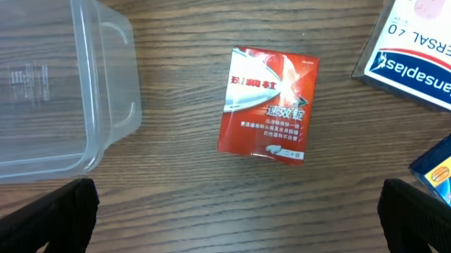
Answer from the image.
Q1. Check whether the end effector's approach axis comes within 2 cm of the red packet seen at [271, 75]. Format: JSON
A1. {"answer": false}

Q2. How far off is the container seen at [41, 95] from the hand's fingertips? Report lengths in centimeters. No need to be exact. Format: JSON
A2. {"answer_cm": 27}

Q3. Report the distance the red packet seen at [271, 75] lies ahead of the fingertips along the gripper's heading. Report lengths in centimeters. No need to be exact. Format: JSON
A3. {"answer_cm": 15}

